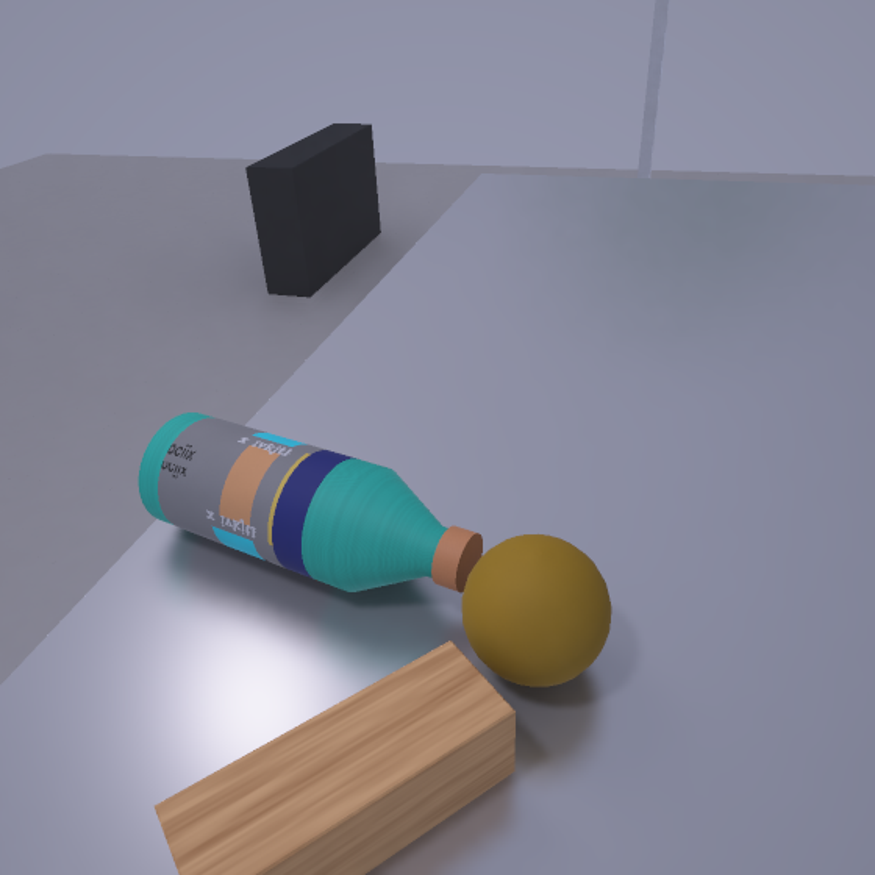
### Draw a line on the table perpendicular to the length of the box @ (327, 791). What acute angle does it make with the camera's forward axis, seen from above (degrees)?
34

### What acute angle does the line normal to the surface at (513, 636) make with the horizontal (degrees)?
24

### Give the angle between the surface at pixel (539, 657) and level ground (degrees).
79

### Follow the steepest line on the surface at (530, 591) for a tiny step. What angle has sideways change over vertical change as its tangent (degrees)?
57

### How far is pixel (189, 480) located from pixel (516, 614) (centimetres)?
19

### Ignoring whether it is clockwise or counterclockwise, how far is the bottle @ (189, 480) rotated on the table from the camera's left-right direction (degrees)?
28

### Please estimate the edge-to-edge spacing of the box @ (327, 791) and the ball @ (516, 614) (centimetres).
1

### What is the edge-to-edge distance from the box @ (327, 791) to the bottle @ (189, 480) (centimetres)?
4

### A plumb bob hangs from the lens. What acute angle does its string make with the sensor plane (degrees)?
33

